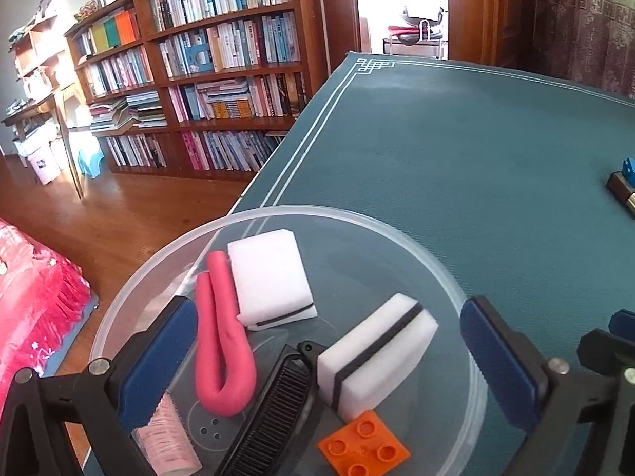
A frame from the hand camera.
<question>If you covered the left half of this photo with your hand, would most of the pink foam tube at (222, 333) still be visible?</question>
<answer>No</answer>
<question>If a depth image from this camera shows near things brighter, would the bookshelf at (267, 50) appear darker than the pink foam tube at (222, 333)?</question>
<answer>Yes</answer>
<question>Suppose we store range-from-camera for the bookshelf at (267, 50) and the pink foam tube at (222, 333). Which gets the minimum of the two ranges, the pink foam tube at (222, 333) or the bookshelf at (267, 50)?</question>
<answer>The pink foam tube</answer>
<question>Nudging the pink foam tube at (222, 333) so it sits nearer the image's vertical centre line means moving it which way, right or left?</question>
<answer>Right</answer>
